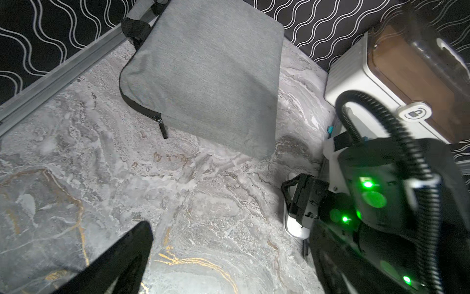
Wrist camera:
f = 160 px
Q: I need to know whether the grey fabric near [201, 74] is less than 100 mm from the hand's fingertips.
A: No.
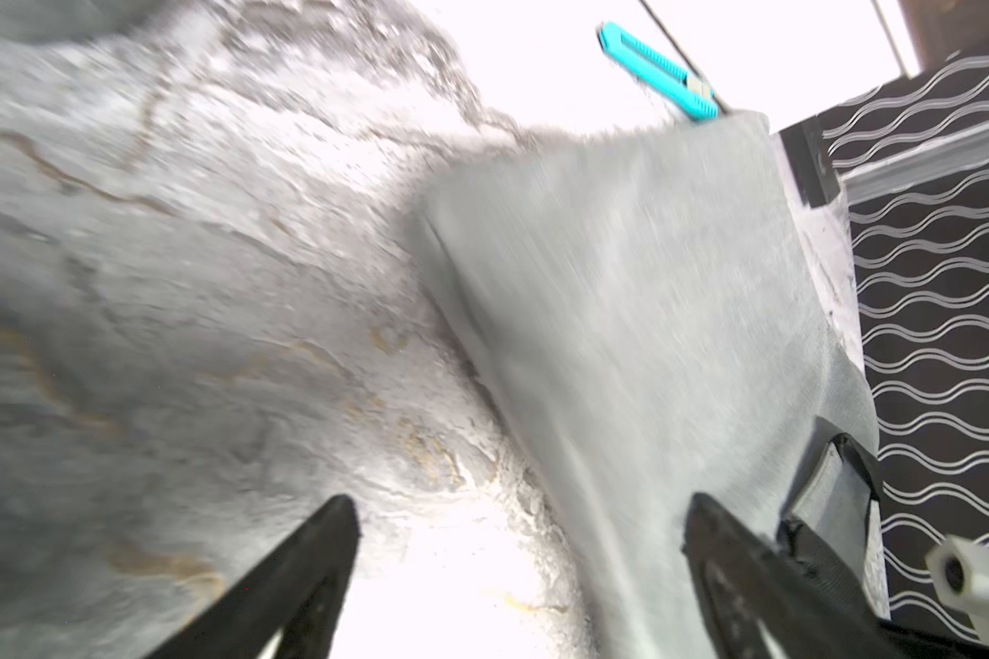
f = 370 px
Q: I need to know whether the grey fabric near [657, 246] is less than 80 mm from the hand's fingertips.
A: No.
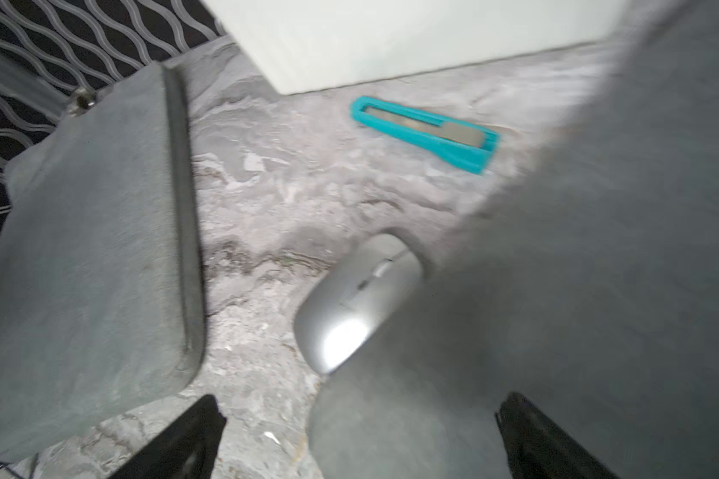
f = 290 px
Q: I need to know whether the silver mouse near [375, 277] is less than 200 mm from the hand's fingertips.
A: Yes.
